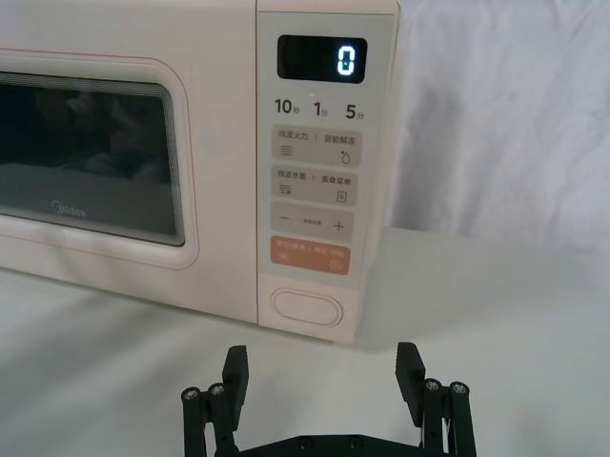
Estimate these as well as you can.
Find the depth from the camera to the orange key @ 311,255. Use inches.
approx. 10.7 inches
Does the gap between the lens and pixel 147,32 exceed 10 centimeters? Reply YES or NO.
YES
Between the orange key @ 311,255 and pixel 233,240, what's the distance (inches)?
approx. 2.4 inches
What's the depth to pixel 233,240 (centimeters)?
approx. 28.4 centimeters
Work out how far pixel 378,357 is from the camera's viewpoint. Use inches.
approx. 12.0 inches
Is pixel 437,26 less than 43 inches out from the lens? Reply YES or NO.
YES
